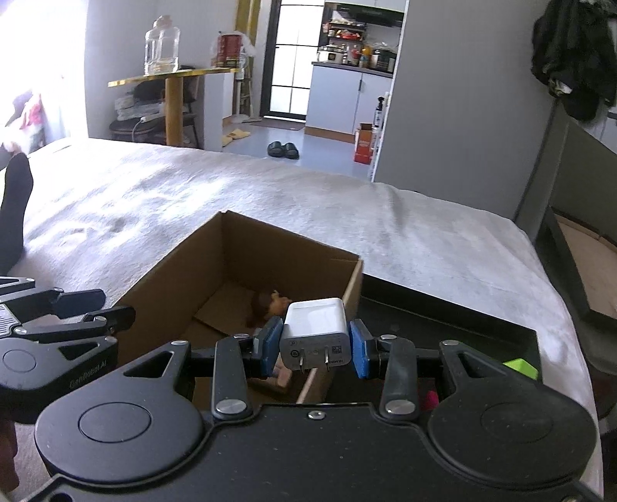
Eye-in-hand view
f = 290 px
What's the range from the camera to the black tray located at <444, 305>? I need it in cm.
From the lens, the black tray located at <444, 305> is about 30.1 centimetres away.
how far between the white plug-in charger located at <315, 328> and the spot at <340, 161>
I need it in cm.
A straight line from the white plug-in charger located at <315, 328> to the spot at <340, 161> would be 210.9 centimetres long.
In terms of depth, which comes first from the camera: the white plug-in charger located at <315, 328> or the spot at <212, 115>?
From the camera's viewpoint, the closer of the white plug-in charger located at <315, 328> and the spot at <212, 115> is the white plug-in charger located at <315, 328>.
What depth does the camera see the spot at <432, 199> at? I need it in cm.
Seen from the camera, the spot at <432, 199> lies at a depth of 61.9 centimetres.
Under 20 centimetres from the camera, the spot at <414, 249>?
No.
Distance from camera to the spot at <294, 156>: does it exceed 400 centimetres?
No.
